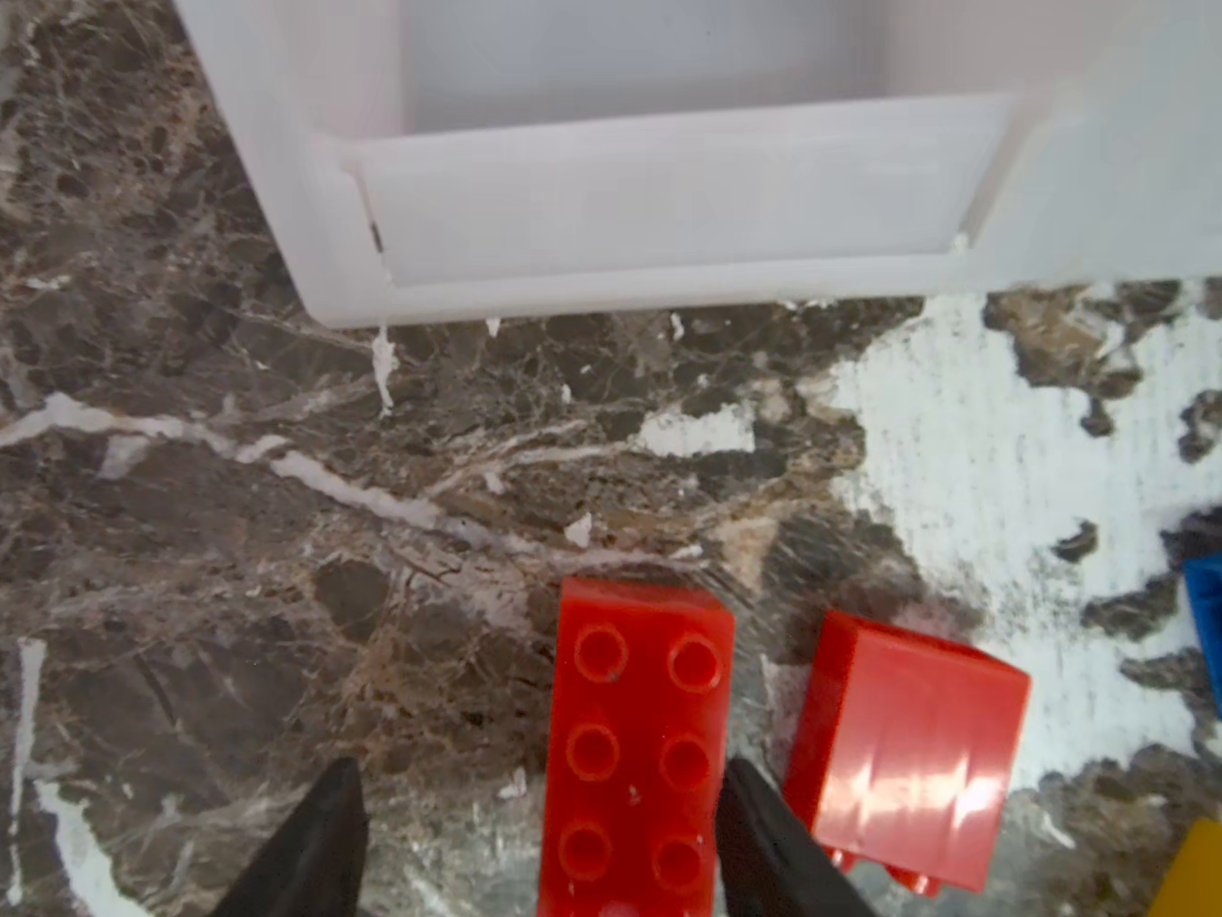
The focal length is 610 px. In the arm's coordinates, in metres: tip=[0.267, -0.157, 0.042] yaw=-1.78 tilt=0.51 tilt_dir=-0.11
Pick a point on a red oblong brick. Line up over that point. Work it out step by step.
Red oblong brick: at (629, 751)
Spot straight below the gripper: (537, 746)
Error right in the image ≈ 0.016 m
Error up in the image ≈ -0.001 m
Image right, in the arm's axes = (cos(yaw), sin(yaw)) = (cos(-1.78), sin(-1.78)) = (-0.208, -0.978)
Image up, in the arm's axes = (-sin(yaw), cos(yaw)) = (0.978, -0.208)
Move = error right × image right + error up × image up = 0.016 × (-0.208, -0.978) + (-0.001) × (0.978, -0.208) = (-0.004, -0.015) m
New position = tip + move = (0.267, -0.157) + (-0.004, -0.015) = (0.263, -0.172) m
Distance to move = √((-0.004)² + (-0.015)²) = 0.016 m
Already lined up (within 0.02 m)? 0.016 < 0.02, so yes
